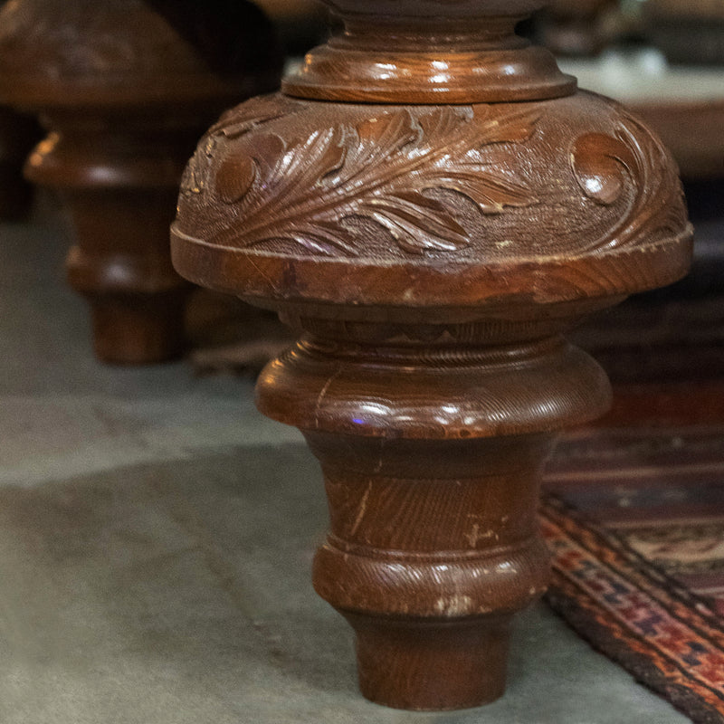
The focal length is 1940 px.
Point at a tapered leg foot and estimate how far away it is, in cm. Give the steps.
Location: (431, 661)
Edge pixels: (358, 659), (505, 662)
Span in the image = sqrt((505 - 358)^2 + (662 - 659)^2) = 147 px
Actual span ≈ 6.3 cm
Distance from the camera = focal length * actual span / span in the image = 1940 * 6.3 / 147 = 83.1 cm
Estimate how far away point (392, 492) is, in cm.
80.2
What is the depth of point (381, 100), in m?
0.772
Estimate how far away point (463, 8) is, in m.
0.774
